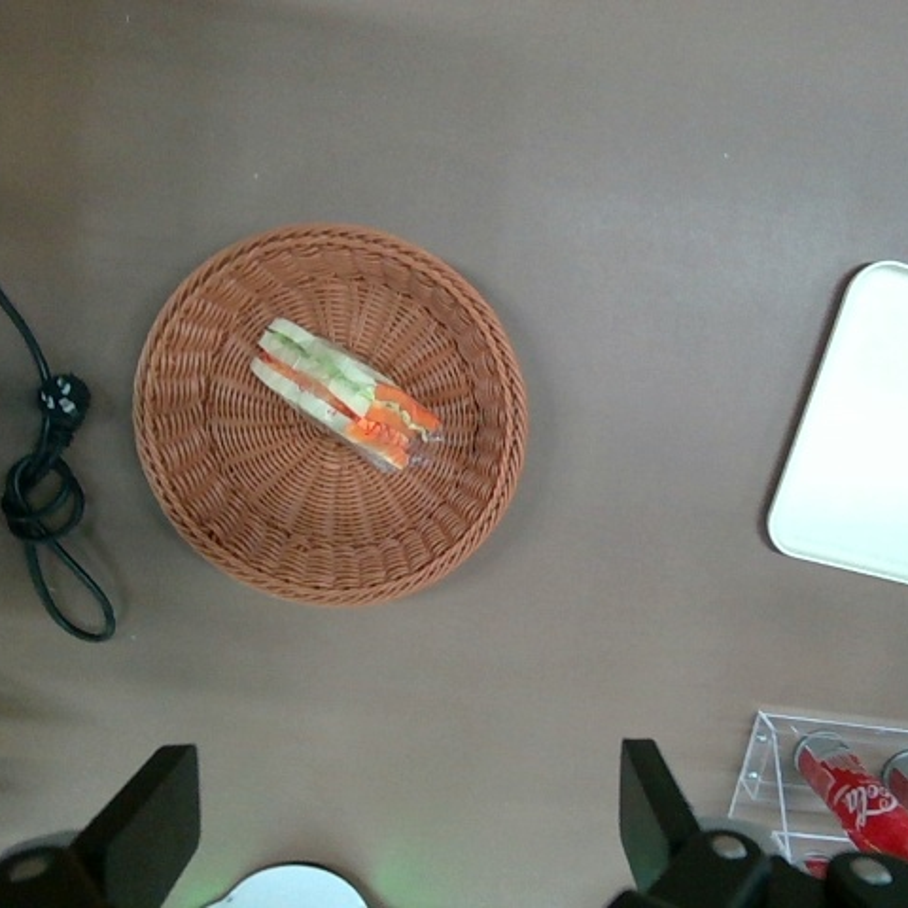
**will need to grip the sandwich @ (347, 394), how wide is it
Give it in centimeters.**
About 5cm across.

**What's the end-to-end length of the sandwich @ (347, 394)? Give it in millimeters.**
I make the sandwich @ (347, 394) about 141mm.

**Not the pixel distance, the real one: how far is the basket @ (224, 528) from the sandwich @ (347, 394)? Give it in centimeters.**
The distance is about 18cm.

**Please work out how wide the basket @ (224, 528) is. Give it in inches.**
12in wide.

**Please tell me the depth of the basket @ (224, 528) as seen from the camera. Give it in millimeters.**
Roughly 582mm.

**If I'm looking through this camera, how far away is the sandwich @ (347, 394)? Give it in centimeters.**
I'd estimate 49cm.

